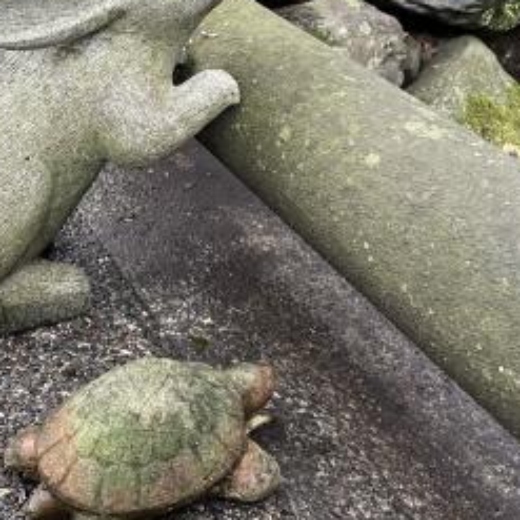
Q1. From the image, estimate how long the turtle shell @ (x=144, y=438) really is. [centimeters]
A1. 21.6

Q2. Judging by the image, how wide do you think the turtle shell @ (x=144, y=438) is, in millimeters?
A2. 151

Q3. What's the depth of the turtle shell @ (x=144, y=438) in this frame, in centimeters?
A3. 127.2

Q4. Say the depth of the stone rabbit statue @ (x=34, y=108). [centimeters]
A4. 141.9

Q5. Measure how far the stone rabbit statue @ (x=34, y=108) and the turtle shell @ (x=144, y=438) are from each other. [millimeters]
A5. 389

